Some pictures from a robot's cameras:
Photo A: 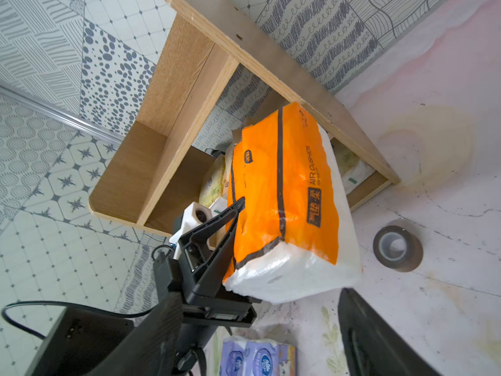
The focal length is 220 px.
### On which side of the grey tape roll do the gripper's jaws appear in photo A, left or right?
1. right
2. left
2.

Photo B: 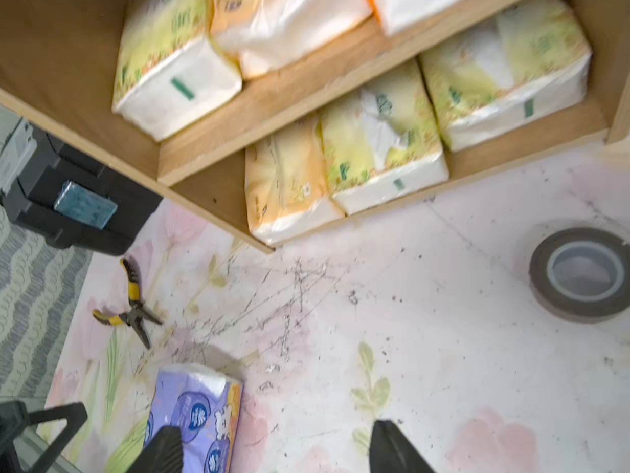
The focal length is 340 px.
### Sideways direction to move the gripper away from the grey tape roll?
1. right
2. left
2.

